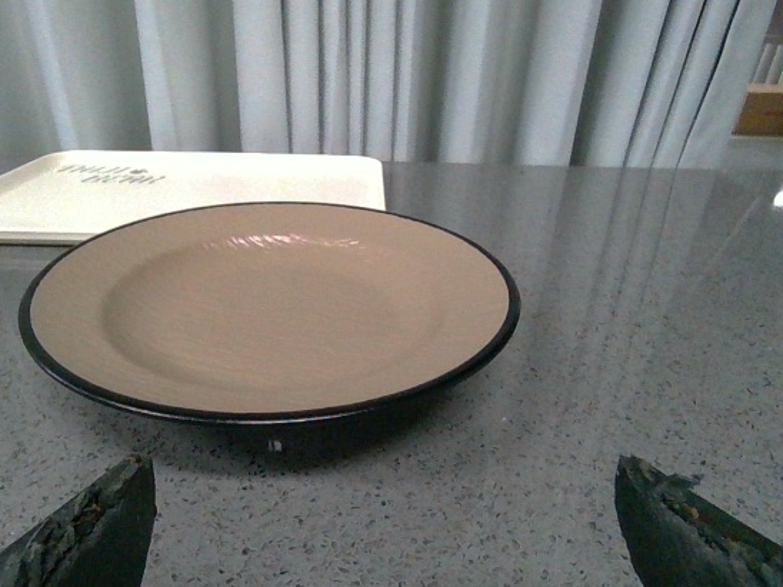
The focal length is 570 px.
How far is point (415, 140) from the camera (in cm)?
68.0
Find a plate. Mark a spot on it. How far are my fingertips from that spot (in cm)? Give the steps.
Where the fingertips would meet: pixel (371, 473), depth ~ 10.0 cm
Plate: pixel (250, 313), depth ~ 30.7 cm
Forward = object depth - fingertip depth = 30.7 - 10.0 = 20.7 cm
Right of the fingertips ~ -4.9 cm
Down from the fingertips ~ -4.0 cm
Straight-line distance = sqrt(forward**2 + right**2 + down**2) = sqrt(20.7**2 + (-4.9)**2 + (-4.0)**2) = 21.6 cm
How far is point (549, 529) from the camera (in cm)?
20.2
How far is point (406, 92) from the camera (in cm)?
64.1
